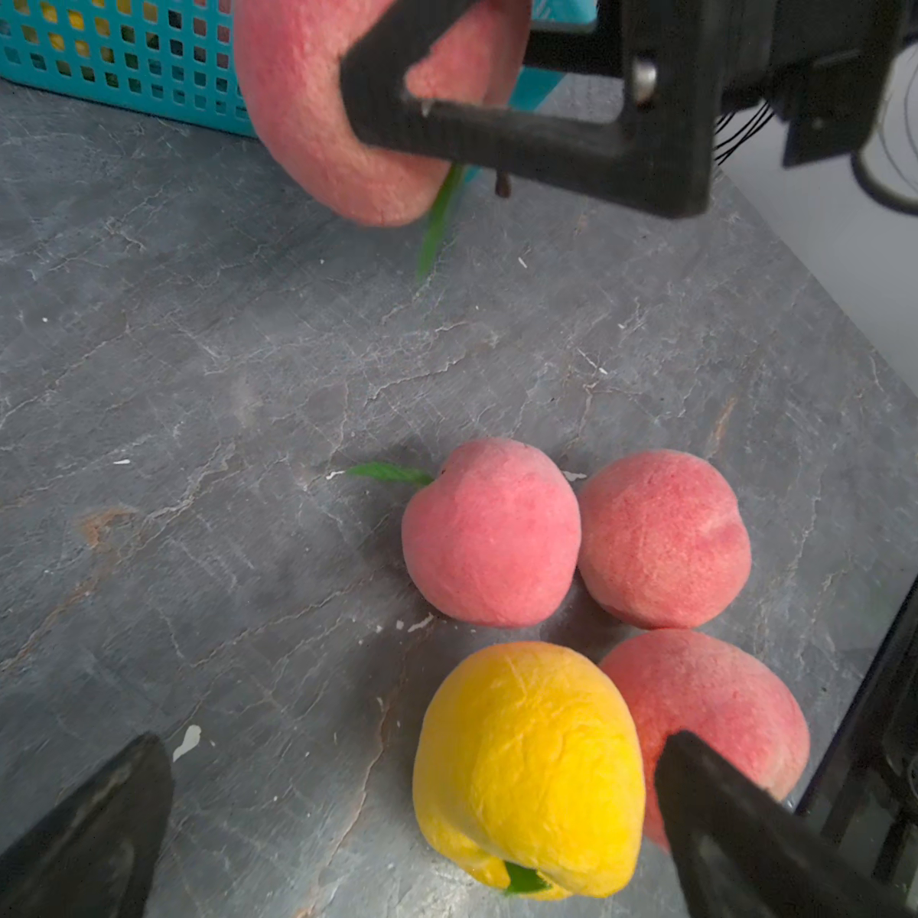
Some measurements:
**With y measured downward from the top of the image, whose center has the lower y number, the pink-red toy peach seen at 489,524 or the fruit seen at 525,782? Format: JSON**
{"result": "the pink-red toy peach"}

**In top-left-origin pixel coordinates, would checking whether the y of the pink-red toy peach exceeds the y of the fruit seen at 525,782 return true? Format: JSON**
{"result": "no"}

